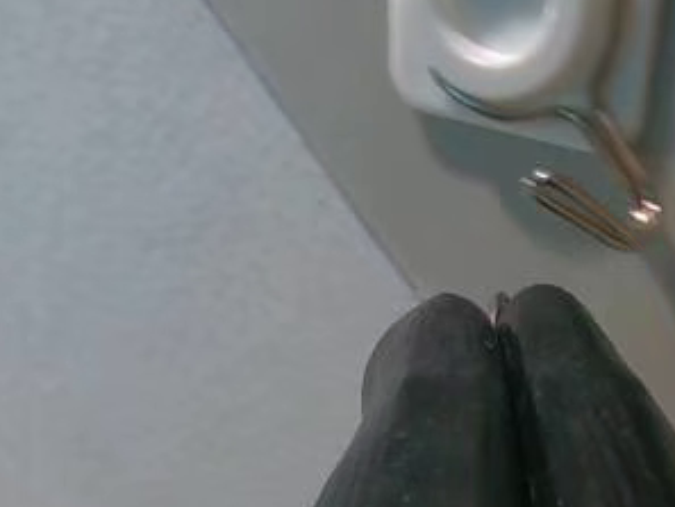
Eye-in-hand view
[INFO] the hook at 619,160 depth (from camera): 4.8 inches
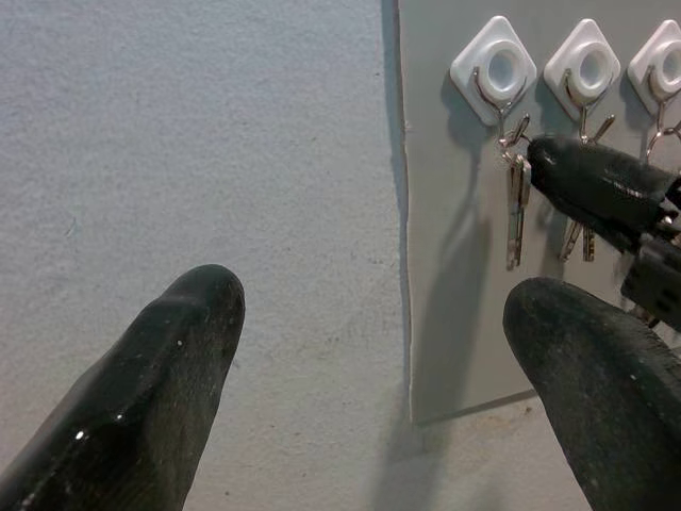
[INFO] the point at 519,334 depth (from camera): 3.8 inches
